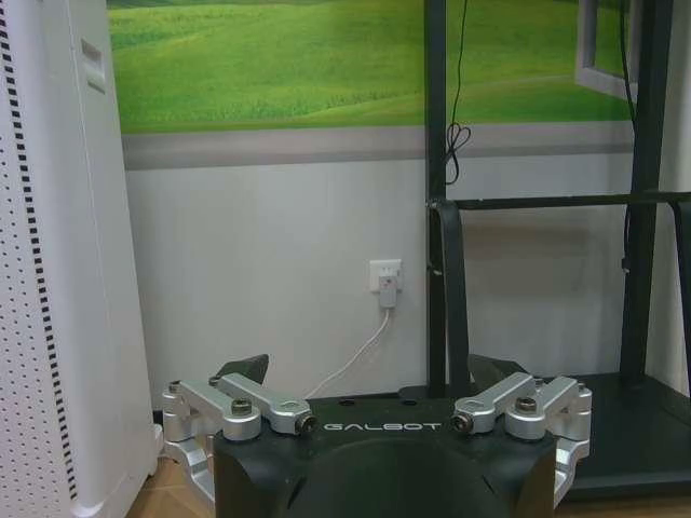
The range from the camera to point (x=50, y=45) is 59 cm.
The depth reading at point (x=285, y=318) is 113 cm.
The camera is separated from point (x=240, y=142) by 104 cm.
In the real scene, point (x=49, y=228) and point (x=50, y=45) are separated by 25 cm, point to point.
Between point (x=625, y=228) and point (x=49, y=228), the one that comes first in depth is point (x=49, y=228).
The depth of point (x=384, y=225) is 111 cm.
